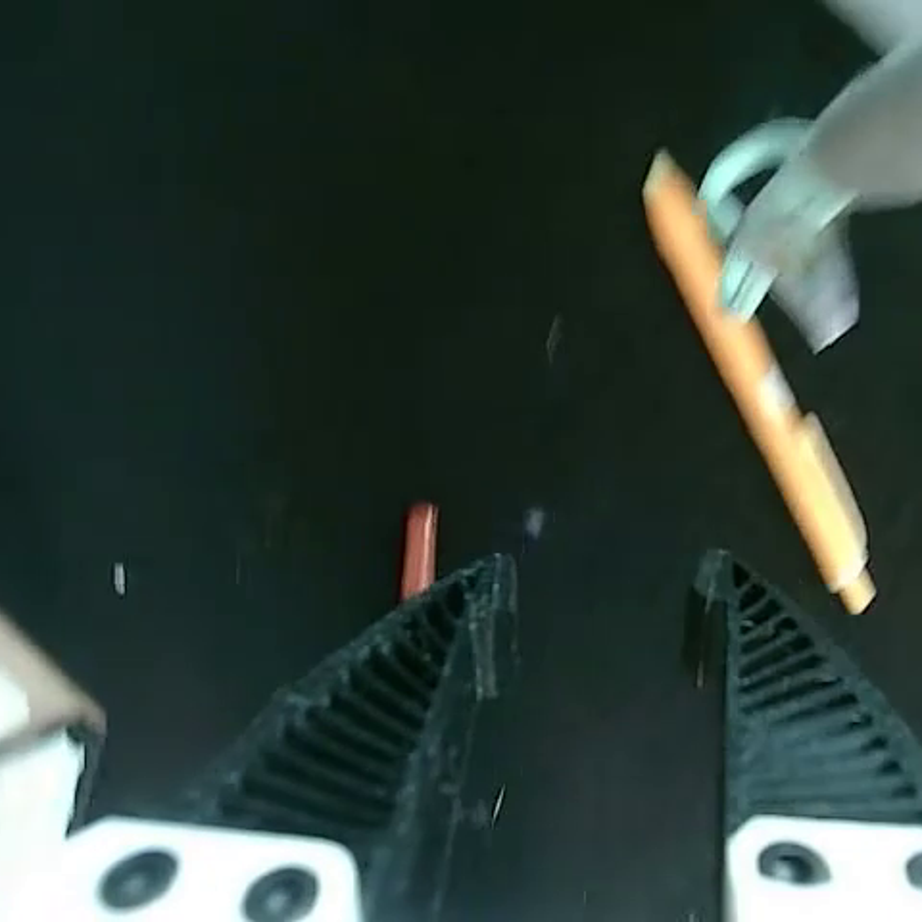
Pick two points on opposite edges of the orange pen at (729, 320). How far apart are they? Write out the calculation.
Actual size ≈ 15.6 cm
Opposite edges: (652, 166), (870, 600)
Size in pixels = √((870 − 652)² + (600 − 166)²) = 486 px
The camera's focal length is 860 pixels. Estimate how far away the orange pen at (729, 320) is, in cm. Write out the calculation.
Distance = focal length × actual size / size in pixels = 860 × 15.6 / 486 = 27.6 cm
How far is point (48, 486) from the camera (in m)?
0.266
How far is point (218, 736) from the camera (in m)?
0.276
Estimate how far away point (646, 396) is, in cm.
27.6
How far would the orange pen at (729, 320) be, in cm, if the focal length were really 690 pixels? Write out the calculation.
Distance = focal length × actual size / size in pixels = 690 × 15.6 / 486 = 22.1 cm
